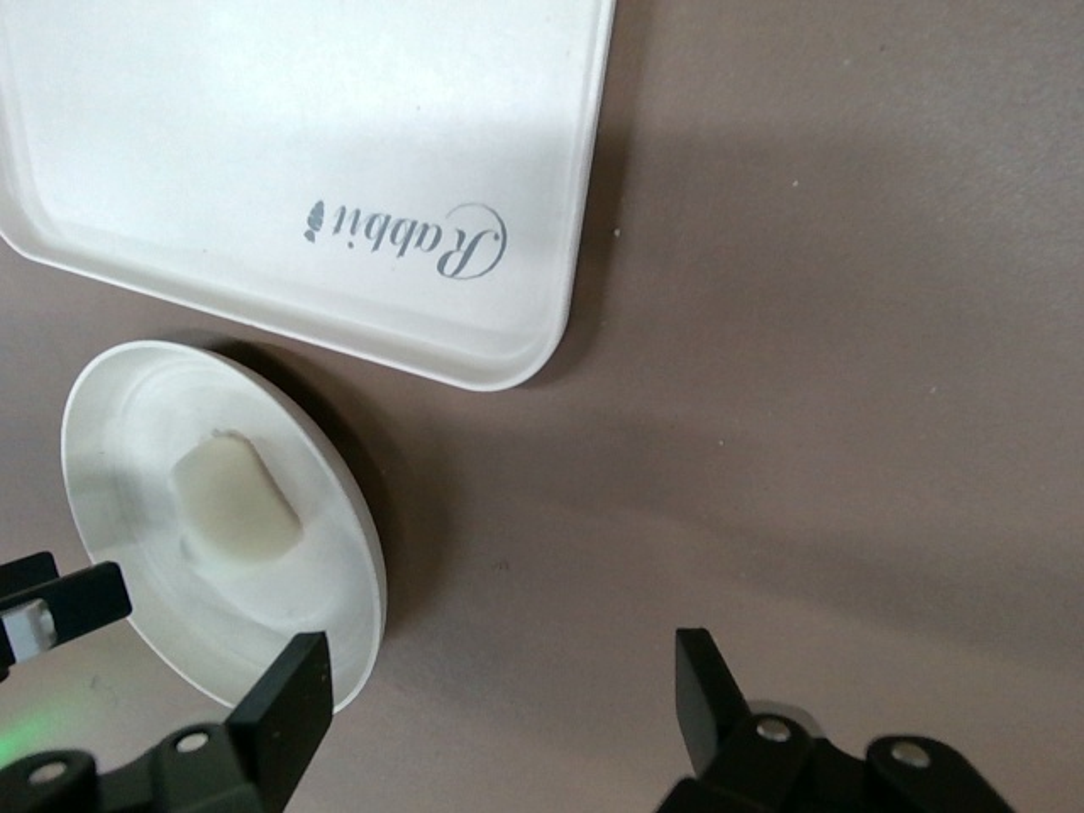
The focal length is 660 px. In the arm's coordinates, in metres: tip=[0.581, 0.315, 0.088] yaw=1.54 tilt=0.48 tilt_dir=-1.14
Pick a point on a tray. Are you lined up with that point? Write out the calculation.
Tray: pixel (351, 178)
Going straight down, the gripper lands at: (618, 498)
Error right in the image ≈ -0.105 m
Error up in the image ≈ 0.114 m
Image right, in the arm's axes = (cos(yaw), sin(yaw)) = (cos(1.54), sin(1.54)) = (0.031, 1.000)
Image up, in the arm's axes = (-sin(yaw), cos(yaw)) = (-1.000, 0.031)
Move = error right × image right + error up × image up = -0.105 × (0.031, 1.000) + 0.114 × (-1.000, 0.031) = (-0.117, -0.101) m
Goal = tip + move = (0.581, 0.315) + (-0.117, -0.101) = (0.464, 0.214) m
Length of the move = √((-0.117)² + (-0.101)²) = 0.155 m
Lined up (within 0.02 m)? 0.155 ≥ 0.02, so no
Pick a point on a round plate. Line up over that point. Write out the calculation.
Round plate: pixel (148, 402)
Going straight down, the gripper lands at: (618, 498)
Error right in the image ≈ -0.235 m
Error up in the image ≈ 0.014 m
Image right, in the arm's axes = (cos(yaw), sin(yaw)) = (cos(1.54), sin(1.54)) = (0.031, 1.000)
Image up, in the arm's axes = (-sin(yaw), cos(yaw)) = (-1.000, 0.031)
Move = error right × image right + error up × image up = -0.235 × (0.031, 1.000) + 0.014 × (-1.000, 0.031) = (-0.021, -0.235) m
Goal = tip + move = (0.581, 0.315) + (-0.021, -0.235) = (0.560, 0.080) m
Length of the move = √((-0.021)² + (-0.235)²) = 0.236 m
Lined up to begin with (within 0.02 m)? 0.236 ≥ 0.02, so no
